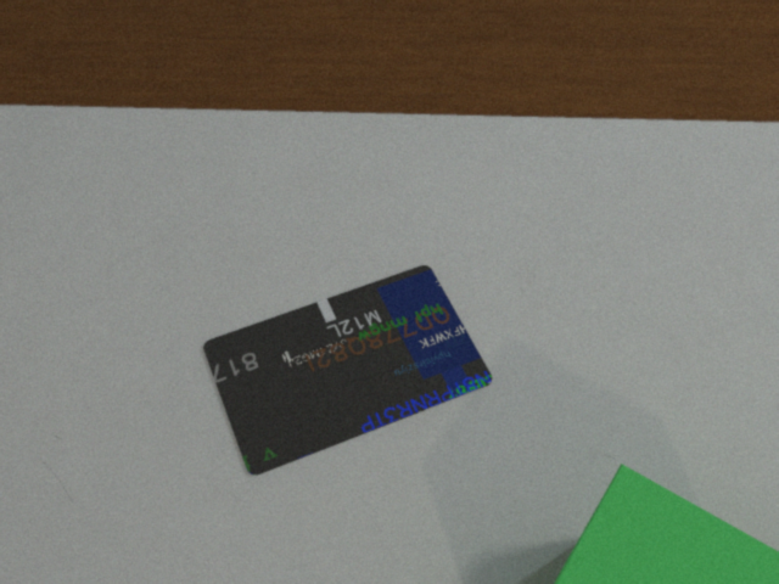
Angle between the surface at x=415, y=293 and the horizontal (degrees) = 0
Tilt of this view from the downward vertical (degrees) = 35
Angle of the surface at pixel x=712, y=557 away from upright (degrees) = 90
